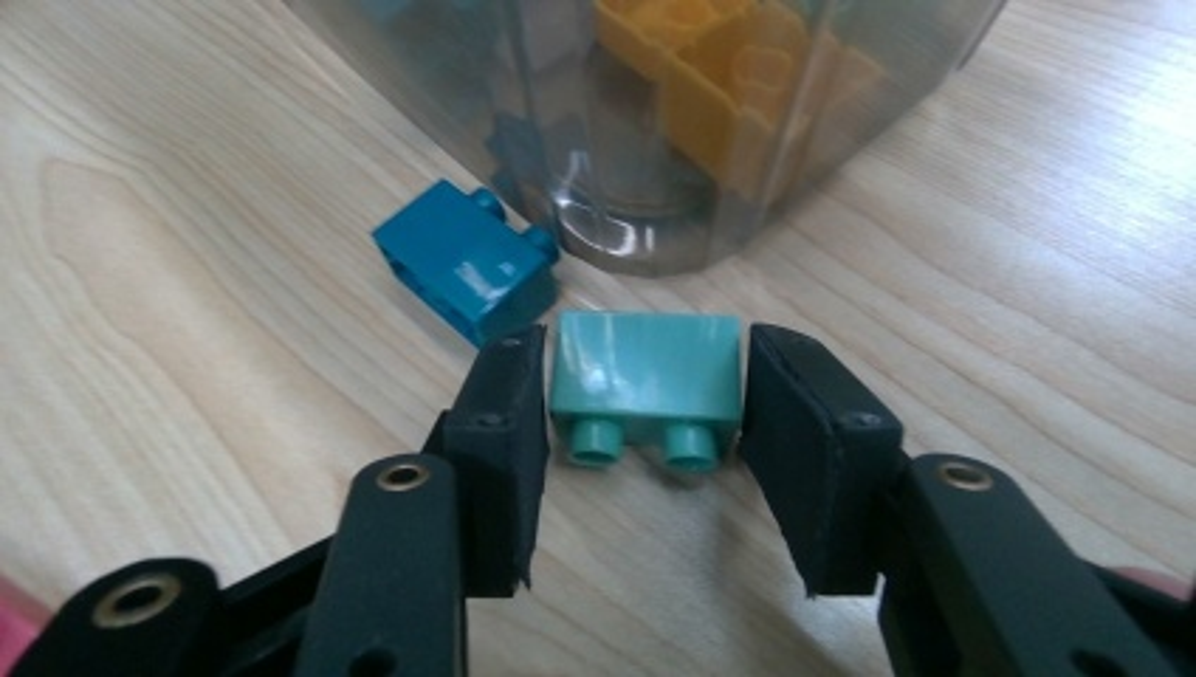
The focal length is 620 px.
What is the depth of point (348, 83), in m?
0.164
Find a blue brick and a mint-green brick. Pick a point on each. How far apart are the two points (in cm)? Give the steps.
Blue brick: at (458, 260), depth ~ 11.5 cm
Mint-green brick: at (644, 370), depth ~ 8.7 cm
Difference in the image plane ~ 3.8 cm
Depth difference = 11.5 - 8.7 = 2.8 cm
Total distance = sqrt(difference in the image plane**2 + depth difference**2) = sqrt(3.8**2 + 2.8**2) = 4.7 cm
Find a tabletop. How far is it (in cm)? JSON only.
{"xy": [173, 351], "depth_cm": 12.7}
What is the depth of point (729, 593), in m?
0.099
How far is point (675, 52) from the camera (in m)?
0.077
